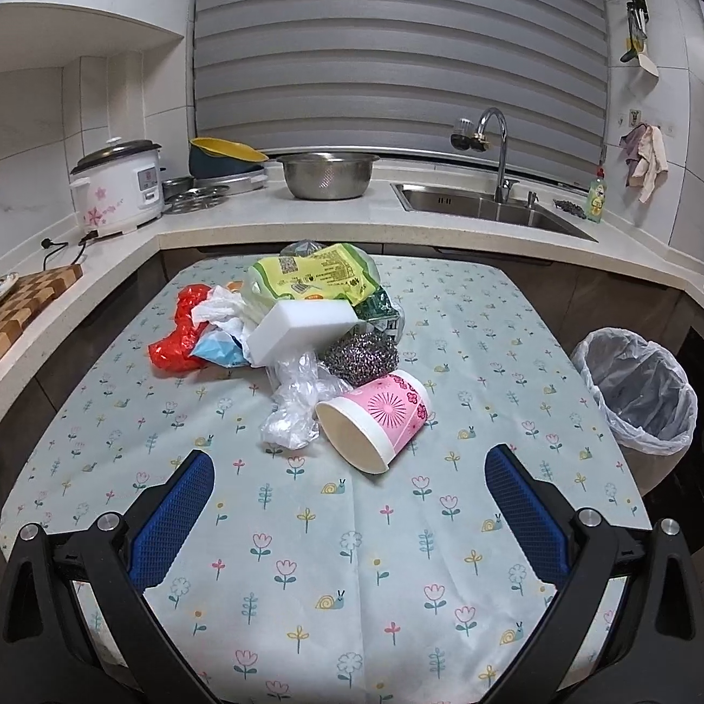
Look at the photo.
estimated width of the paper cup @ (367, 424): 9.3 cm.
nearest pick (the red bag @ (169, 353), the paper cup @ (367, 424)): The paper cup.
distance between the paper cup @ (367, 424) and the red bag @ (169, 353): 25.1 cm.
